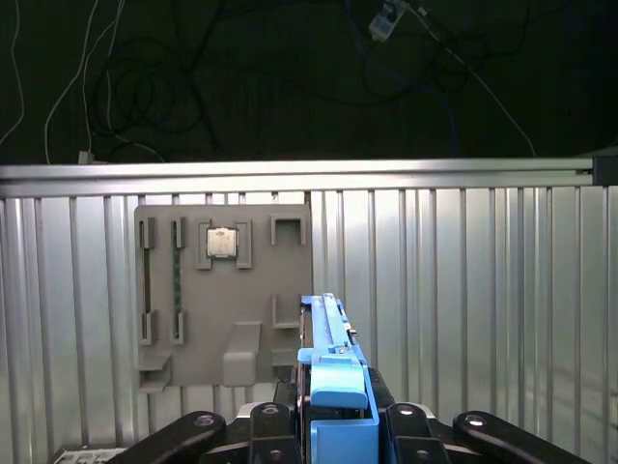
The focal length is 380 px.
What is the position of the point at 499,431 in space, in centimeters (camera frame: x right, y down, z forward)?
(5.1, 5.2, 10.2)

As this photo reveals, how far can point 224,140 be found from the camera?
1.28m

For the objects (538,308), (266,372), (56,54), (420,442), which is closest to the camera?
(420,442)

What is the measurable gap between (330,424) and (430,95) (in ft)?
4.65

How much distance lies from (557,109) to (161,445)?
66.28 inches

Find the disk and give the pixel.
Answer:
(332, 349)

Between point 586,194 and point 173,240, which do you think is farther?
point 586,194

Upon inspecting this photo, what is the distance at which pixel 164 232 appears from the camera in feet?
1.46

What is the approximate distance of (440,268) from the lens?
1.611 feet

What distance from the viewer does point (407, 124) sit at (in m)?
1.34

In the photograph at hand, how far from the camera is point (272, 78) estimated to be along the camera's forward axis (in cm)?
128.9

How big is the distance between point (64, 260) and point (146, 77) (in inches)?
39.70

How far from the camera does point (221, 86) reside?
127.5 centimetres

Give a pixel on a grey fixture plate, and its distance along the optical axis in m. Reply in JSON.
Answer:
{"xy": [222, 290], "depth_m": 0.456}

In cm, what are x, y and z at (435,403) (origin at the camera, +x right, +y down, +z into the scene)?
(16.6, 21.7, 49.6)

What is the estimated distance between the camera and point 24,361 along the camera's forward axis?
450 millimetres

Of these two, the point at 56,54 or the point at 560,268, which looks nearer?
the point at 560,268

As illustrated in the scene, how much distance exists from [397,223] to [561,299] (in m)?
0.25

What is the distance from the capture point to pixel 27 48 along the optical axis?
122.9cm
